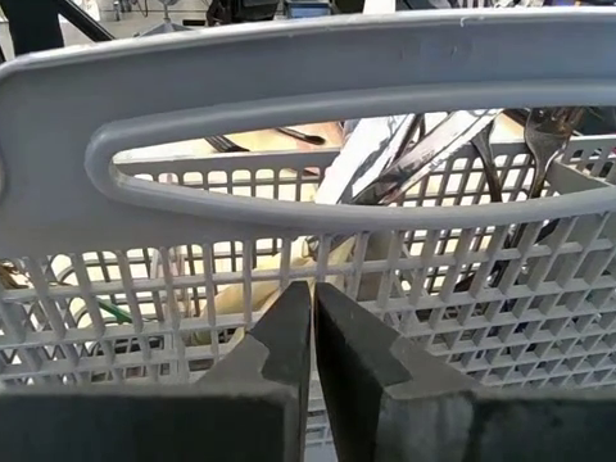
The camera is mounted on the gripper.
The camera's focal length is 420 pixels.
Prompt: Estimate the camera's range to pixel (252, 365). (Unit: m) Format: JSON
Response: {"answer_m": 0.063}

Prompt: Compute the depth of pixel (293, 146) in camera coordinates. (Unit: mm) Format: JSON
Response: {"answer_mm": 485}

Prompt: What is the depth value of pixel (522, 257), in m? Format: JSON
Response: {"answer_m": 0.145}

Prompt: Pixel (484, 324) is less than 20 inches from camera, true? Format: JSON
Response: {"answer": true}

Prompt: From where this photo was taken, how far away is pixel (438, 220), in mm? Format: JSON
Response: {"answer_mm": 114}

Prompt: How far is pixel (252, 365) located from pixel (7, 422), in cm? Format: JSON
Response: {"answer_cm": 3.5}

